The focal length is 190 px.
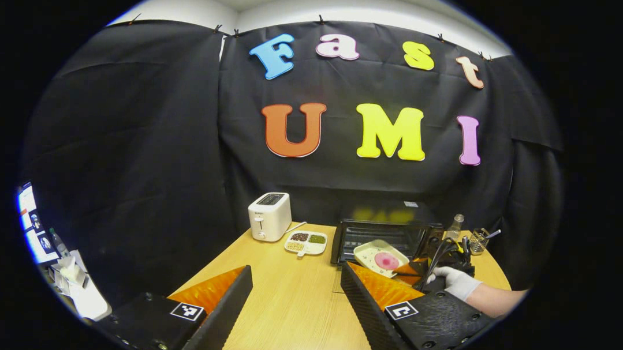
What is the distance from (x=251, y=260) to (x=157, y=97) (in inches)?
30.53

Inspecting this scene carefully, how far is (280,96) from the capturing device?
0.80m

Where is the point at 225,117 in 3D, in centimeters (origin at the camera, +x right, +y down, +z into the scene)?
(-39.4, -31.6, 76.0)

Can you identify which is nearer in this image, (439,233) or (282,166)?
(439,233)

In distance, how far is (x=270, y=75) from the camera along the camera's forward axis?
781mm

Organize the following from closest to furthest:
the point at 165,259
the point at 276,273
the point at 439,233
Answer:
the point at 439,233
the point at 276,273
the point at 165,259

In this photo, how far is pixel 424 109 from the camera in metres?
0.70

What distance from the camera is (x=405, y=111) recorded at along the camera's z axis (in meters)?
0.72

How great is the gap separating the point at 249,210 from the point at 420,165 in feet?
2.47

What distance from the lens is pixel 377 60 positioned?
0.70 m

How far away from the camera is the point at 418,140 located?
727 mm

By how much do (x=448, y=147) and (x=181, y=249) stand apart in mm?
1356

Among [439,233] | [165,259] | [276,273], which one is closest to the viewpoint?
[439,233]

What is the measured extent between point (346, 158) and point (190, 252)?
0.88 m

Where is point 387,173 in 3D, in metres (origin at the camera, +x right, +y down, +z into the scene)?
(0.333, -0.011, 0.765)

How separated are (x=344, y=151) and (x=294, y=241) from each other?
0.47 meters

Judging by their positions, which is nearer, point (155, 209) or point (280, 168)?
point (155, 209)

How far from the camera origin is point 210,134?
0.73m

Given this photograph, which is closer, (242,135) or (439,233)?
(439,233)

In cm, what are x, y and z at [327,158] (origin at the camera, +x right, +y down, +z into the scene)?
(6.9, -8.4, 80.5)

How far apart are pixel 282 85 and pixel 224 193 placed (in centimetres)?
66.6

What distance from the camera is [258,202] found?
0.68m

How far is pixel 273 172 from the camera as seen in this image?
849 mm
